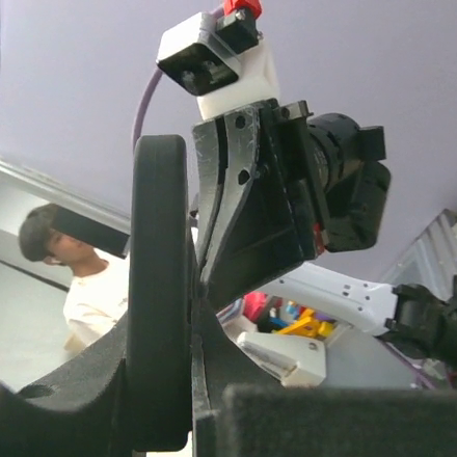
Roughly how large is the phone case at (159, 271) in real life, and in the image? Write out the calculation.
True size ≈ 7.0 cm
Endpoints: (155, 451), (162, 137)
Apparent size = √((162 - 155)² + (451 - 137)²) = 314 px
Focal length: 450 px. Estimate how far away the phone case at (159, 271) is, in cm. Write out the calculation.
Depth = focal length · true size / apparent size = 450 · 7.0 / 314 = 10.0 cm
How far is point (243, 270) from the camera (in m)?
0.260
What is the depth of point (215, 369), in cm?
8.4
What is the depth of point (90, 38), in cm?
76.8
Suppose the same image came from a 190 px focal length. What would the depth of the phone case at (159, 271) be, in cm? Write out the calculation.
Depth = focal length · true size / apparent size = 190 · 7.0 / 314 = 4.2 cm
